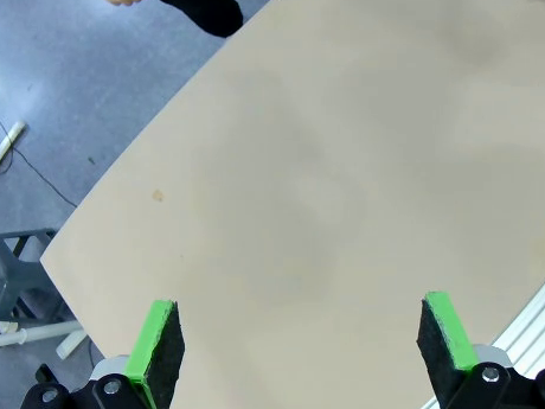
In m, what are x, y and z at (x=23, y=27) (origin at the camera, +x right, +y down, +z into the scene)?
(-1.411, -0.961, 1.977)

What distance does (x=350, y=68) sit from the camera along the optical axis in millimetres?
608

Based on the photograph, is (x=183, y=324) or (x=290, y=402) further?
(x=183, y=324)

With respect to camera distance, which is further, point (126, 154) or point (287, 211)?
point (126, 154)

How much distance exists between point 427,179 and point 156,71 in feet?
4.75

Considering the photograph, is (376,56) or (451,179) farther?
(376,56)

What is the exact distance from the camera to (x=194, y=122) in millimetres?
659

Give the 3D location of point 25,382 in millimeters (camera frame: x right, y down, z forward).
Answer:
(-1195, 855, 1706)

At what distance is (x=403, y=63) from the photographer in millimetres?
590

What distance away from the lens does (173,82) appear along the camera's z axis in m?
1.69

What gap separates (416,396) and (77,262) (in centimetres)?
57.7

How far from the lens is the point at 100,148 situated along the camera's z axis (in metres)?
1.74

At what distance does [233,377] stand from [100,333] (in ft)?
0.79

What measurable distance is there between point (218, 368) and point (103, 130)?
56.12 inches

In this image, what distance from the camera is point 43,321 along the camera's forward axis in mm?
1626

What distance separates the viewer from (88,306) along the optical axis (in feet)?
2.20

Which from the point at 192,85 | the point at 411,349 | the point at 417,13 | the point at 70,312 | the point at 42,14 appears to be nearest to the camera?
the point at 411,349

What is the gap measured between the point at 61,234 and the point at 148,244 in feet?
0.61

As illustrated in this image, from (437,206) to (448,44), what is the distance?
0.25 m

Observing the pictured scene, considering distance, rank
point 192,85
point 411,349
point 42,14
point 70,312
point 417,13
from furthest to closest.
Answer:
1. point 42,14
2. point 70,312
3. point 192,85
4. point 417,13
5. point 411,349

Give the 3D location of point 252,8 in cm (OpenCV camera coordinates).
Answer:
(-8.9, -80.1, 164.3)

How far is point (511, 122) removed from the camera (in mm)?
543

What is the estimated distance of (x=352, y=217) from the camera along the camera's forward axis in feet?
1.92
